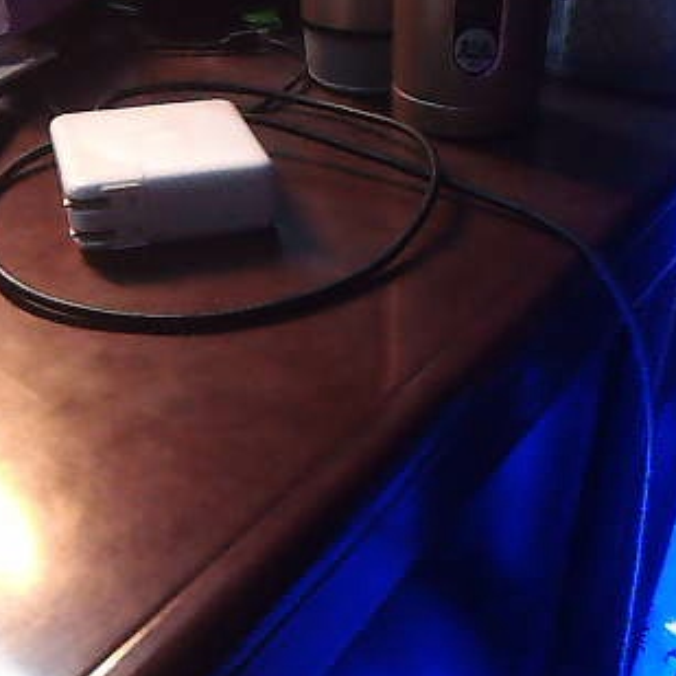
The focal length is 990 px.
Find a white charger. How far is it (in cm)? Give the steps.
Pixel: (167, 169)
Edges: (61, 185), (270, 159)
Size in pixels = sqrt((270 - 61)^2 + (185 - 159)^2) = 211 px
Actual size ≈ 7.9 cm
Depth = focal length * actual size / size in pixels = 990 * 7.9 / 211 = 37.1 cm
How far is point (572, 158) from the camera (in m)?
0.462
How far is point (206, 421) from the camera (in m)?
0.301
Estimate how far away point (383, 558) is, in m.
0.303
